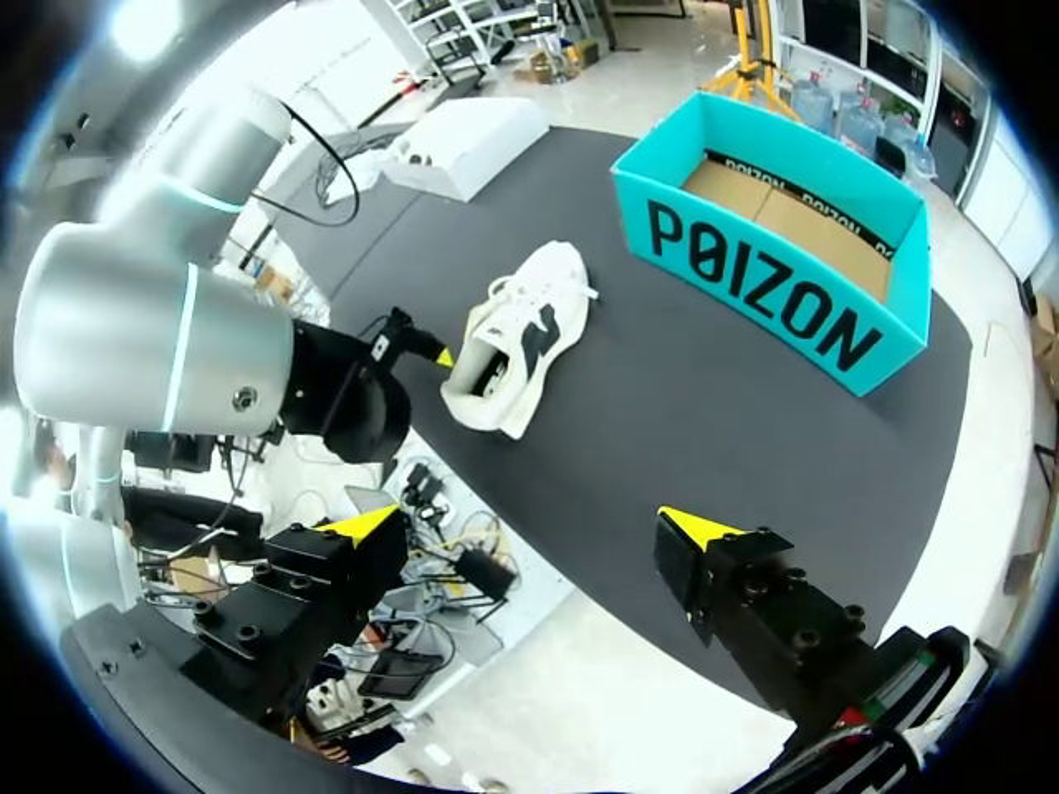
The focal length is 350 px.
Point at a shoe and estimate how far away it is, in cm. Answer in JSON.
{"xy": [520, 330], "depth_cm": 39.6}
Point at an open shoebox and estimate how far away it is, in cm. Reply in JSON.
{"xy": [778, 248], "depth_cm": 26.1}
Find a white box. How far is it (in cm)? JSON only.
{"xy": [462, 141], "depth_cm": 69.3}
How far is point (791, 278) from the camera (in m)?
0.275
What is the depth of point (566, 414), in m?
0.442
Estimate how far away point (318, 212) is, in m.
1.006
